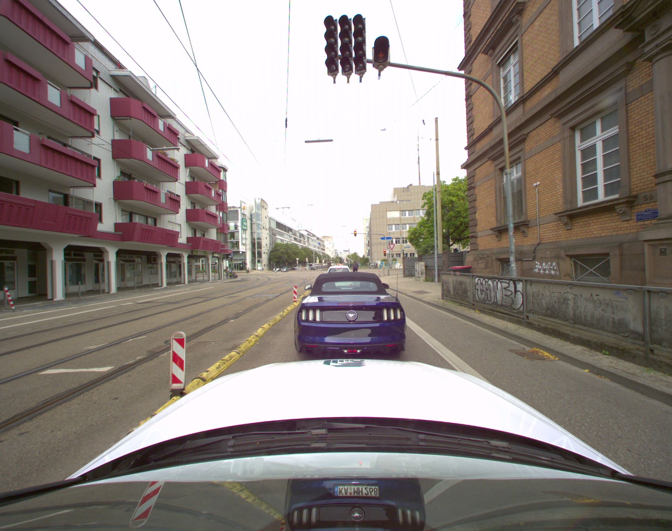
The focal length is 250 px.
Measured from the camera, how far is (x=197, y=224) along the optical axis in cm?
2674

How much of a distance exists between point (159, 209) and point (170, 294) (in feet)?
25.7

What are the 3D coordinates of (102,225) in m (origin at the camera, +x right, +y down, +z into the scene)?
(-15.13, -2.42, 15.96)

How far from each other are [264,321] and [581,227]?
913cm

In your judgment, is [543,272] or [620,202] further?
[543,272]

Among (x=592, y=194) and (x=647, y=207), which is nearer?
(x=647, y=207)

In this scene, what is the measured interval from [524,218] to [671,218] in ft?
13.6

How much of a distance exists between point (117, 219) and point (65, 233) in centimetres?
488

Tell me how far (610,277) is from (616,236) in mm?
983

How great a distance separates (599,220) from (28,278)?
2719cm

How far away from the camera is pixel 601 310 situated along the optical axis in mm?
3861

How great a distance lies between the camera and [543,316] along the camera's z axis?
4.96m

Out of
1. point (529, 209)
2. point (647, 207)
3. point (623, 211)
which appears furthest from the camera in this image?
point (529, 209)

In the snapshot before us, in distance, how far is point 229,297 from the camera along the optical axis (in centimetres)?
1318

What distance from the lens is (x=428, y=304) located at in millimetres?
9511

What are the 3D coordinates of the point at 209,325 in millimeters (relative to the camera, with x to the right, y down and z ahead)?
(-3449, 1588, 6585)

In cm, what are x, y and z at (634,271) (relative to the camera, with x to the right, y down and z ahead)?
(652, 16, 558)

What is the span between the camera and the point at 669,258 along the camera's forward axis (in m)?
4.79

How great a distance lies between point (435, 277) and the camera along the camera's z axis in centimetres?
1640

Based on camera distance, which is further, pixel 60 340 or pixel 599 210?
pixel 599 210

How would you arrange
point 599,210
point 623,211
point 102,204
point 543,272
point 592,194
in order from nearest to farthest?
1. point 623,211
2. point 599,210
3. point 592,194
4. point 543,272
5. point 102,204

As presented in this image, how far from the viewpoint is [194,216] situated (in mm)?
25070

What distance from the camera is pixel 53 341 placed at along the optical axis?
5654mm
